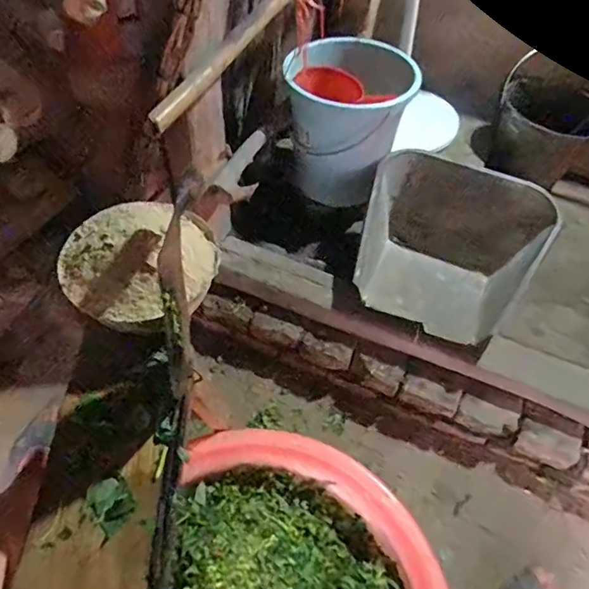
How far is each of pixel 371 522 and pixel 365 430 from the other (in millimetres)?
278

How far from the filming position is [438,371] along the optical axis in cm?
105.2

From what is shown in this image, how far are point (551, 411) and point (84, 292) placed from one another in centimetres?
91.9

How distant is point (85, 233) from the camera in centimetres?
65.6

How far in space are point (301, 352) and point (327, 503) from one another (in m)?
0.35

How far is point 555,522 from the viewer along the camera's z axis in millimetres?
1008

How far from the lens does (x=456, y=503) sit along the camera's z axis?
1002 mm

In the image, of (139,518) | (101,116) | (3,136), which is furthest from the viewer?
(101,116)

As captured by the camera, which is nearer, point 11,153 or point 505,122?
point 11,153

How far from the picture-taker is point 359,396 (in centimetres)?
110.0

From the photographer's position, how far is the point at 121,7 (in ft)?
2.32

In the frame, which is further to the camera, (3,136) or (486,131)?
(486,131)

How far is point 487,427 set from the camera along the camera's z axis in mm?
1043

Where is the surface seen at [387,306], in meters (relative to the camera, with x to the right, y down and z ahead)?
(0.205, 0.026, 1.091)

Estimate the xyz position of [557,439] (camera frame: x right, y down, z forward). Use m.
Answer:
(0.539, 0.298, 1.019)

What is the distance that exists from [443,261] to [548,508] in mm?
648

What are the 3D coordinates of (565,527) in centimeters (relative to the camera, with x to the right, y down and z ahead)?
(54.6, 46.8, 100.1)

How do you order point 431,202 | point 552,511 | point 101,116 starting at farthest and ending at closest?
1. point 431,202
2. point 552,511
3. point 101,116

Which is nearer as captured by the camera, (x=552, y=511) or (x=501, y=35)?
(x=552, y=511)

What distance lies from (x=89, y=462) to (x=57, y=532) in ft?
0.26

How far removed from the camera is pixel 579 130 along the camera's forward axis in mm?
1503

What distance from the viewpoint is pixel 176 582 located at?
78.6 centimetres

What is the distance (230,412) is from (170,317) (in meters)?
0.70
